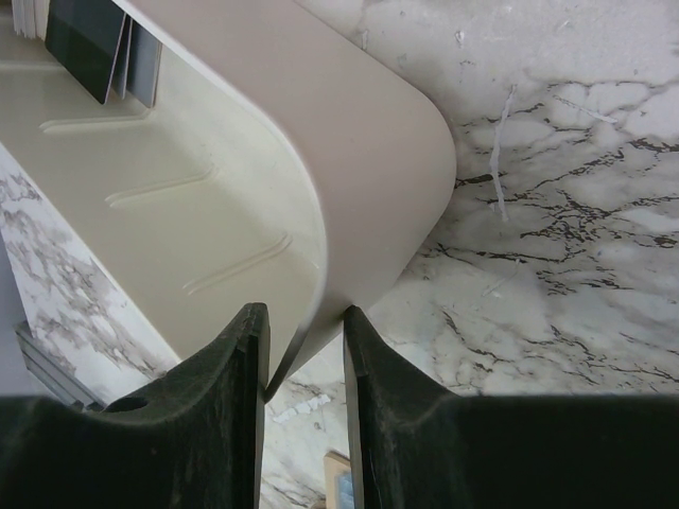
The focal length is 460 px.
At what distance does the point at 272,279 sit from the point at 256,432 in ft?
0.324

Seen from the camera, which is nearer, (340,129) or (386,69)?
(340,129)

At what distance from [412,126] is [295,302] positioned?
0.089 m

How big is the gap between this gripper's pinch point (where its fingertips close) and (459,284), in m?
0.062

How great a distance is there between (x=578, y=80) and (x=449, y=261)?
0.072 metres

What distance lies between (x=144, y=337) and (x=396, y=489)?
345mm

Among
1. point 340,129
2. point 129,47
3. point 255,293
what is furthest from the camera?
point 129,47

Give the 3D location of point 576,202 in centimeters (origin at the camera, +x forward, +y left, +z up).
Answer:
(14.1, -7.2, 1.6)

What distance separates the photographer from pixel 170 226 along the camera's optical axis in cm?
19.3

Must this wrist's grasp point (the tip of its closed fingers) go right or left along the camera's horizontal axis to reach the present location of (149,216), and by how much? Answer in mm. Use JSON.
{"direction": "left", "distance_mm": 70}

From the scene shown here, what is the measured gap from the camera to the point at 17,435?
3.1cm

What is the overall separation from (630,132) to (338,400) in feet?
0.576

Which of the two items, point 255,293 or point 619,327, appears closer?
point 619,327

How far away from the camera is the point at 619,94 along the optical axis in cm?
12.6

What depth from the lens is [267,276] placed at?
198 millimetres

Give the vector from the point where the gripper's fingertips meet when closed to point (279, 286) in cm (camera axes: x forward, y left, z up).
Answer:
(4.8, 1.5, 0.6)

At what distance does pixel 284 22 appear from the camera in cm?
14.4

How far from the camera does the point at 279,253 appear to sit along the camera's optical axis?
0.210 m

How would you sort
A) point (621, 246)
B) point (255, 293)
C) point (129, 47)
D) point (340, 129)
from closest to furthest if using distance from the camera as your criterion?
point (340, 129), point (621, 246), point (255, 293), point (129, 47)

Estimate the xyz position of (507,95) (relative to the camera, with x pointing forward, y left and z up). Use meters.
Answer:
(0.143, -0.052, 0.049)

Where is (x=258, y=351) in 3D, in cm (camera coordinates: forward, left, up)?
(10.9, 2.0, -2.3)

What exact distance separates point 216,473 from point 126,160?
0.179m

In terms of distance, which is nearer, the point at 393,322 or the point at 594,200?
the point at 594,200

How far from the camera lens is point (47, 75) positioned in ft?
0.751

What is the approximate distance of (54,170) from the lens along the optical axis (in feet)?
0.618

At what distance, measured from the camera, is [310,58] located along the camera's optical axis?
0.427 ft

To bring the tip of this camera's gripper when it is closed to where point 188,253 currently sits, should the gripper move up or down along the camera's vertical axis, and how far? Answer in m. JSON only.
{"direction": "up", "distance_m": 0.020}
